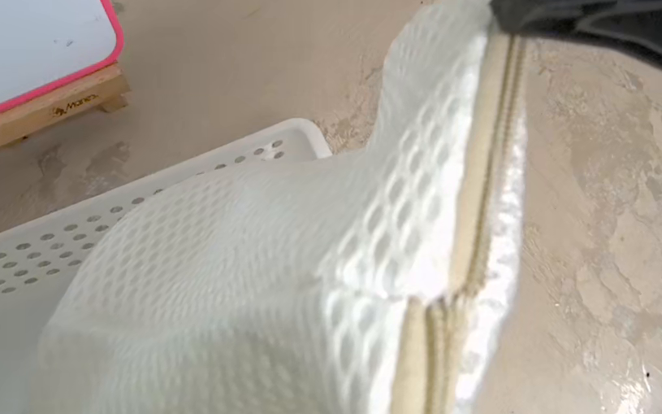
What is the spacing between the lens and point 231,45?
1.748 feet

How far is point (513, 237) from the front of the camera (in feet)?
0.278

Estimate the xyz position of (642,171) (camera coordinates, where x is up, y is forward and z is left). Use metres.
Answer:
(0.031, 0.479, -0.289)

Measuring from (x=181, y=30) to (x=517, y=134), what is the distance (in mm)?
507

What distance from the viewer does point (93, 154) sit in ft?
1.589

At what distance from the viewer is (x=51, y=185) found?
0.473 m

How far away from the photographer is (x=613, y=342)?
0.423m

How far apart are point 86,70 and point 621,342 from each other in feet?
1.523

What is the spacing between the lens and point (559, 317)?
43.1 centimetres

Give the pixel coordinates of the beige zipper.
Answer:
[496,155]

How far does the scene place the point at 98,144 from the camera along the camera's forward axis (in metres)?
0.488

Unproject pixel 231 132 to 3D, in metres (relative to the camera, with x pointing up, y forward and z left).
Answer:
(0.065, 0.495, 0.086)

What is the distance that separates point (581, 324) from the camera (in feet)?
1.409

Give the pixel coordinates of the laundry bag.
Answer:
(226,324)
